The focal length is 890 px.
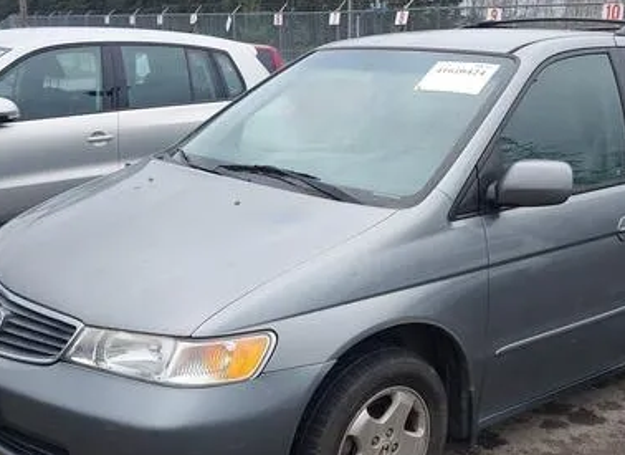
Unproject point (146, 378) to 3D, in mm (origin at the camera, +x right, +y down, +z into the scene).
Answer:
(-501, 456, 2726)

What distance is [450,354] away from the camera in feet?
11.0

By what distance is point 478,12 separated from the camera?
18.4m

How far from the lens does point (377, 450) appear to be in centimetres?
312

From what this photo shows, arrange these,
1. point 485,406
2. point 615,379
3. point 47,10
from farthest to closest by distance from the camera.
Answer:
1. point 47,10
2. point 615,379
3. point 485,406

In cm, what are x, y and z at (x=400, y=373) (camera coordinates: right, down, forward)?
(31, 51, 310)

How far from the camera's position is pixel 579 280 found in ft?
12.2

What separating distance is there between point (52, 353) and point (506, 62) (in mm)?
2131

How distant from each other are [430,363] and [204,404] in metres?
1.06

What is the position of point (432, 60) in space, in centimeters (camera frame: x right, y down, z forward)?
(52, -73, 390)

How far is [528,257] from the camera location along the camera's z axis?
3.48 meters

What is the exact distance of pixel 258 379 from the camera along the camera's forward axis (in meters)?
2.74

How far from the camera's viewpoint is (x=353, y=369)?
9.81 feet

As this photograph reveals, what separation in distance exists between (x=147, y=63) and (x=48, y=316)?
4206 millimetres

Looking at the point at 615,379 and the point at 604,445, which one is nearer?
the point at 604,445

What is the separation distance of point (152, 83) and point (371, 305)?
433cm

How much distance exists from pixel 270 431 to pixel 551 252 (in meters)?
1.46

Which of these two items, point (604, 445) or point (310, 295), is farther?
point (604, 445)

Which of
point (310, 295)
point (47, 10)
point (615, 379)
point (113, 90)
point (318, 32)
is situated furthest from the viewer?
point (47, 10)

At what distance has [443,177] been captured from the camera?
130 inches

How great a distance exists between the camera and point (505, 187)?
331cm

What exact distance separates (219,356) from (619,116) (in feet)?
7.55

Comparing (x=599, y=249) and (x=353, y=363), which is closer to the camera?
(x=353, y=363)
